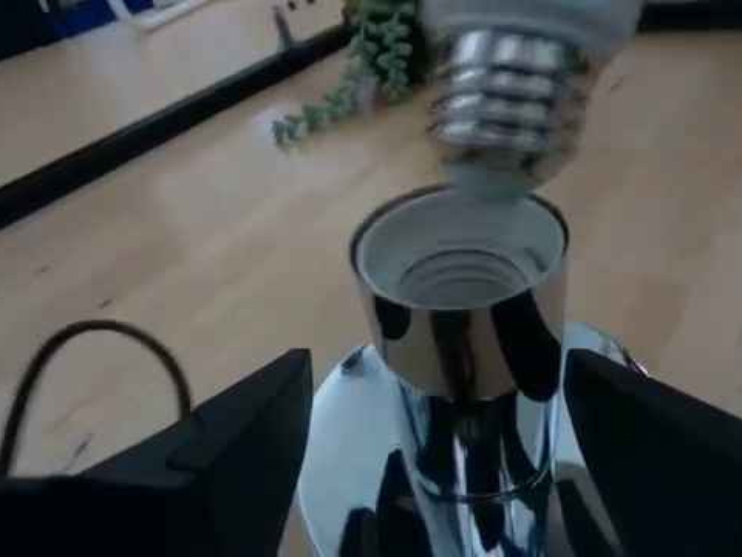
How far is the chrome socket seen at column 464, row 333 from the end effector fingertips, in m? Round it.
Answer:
About 0.03 metres straight-line.
